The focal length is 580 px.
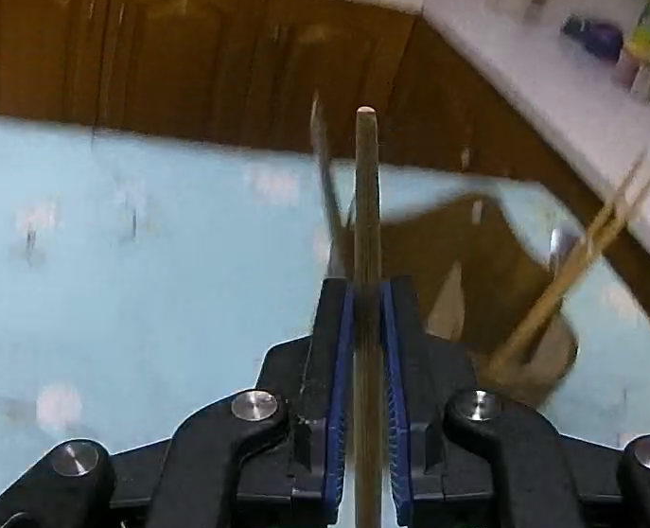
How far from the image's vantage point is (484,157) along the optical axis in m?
1.020

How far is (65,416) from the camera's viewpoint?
1.128ft

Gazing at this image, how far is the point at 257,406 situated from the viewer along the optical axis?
84mm

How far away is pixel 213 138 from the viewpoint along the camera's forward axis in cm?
139.4

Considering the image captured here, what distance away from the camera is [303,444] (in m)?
0.081

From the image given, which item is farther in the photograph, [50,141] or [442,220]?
[50,141]

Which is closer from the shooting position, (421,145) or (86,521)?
(86,521)

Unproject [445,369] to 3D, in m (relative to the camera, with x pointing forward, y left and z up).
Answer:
(0.095, -0.019, -0.018)

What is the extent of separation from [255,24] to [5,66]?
0.604 metres

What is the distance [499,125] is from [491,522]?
3.229 feet

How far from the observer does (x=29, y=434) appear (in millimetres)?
325

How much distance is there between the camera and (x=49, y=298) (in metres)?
0.410

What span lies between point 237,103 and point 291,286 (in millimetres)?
953

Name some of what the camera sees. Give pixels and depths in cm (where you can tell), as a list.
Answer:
- wooden utensil holder (536,356): 32.9 cm
- white L-shaped counter (579,75)
- dark wooden chopstick (366,207)
- blue floral table (59,283): 42.3 cm

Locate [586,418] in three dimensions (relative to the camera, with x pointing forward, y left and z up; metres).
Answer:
(0.448, -0.214, -0.139)

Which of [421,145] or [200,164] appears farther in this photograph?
[421,145]

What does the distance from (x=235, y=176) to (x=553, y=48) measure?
970mm

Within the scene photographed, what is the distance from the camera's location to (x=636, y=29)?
45.84 inches
